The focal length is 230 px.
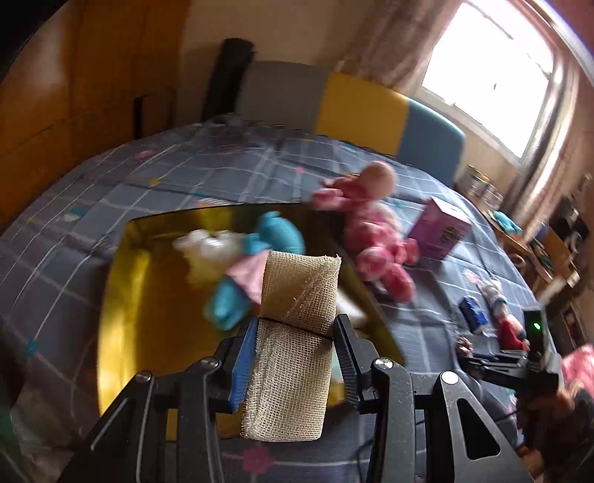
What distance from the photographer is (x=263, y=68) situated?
2.444 ft

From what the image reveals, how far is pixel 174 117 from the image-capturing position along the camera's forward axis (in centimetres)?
105.8

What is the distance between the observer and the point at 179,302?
9.58 inches

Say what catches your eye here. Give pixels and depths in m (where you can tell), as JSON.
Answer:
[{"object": "bed", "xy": [148, 174], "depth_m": 0.433}, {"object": "beige mesh cloth roll", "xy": [293, 334]}, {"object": "gold-lined box", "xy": [123, 297], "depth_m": 0.213}, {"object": "blue-and-pink doll", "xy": [256, 260], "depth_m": 0.239}]

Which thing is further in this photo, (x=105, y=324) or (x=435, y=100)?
(x=435, y=100)

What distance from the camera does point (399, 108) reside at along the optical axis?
780 millimetres

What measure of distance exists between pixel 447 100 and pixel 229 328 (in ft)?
5.294

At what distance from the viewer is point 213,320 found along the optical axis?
0.206 metres

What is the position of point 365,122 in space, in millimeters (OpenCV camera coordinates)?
(305, -591, 828)

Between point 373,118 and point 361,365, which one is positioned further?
point 373,118

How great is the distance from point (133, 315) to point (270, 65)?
3.510 feet

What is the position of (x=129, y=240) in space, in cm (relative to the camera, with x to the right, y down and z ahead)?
(-22.7, -2.6, 25.1)

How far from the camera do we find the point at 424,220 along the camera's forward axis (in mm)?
407

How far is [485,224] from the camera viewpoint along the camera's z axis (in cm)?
70.1

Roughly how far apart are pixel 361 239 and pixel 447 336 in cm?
21.2

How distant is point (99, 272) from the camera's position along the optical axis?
237 mm

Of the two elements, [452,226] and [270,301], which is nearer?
[270,301]

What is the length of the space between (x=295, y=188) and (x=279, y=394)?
46.8cm
